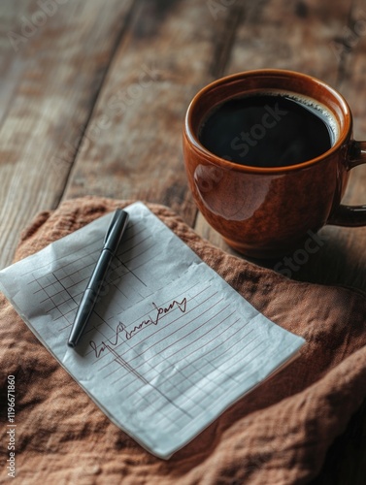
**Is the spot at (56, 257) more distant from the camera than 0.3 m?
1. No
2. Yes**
2

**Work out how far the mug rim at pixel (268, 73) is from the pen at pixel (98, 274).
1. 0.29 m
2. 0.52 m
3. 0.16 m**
3

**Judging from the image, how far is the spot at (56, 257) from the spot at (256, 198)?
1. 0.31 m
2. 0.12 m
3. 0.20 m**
2

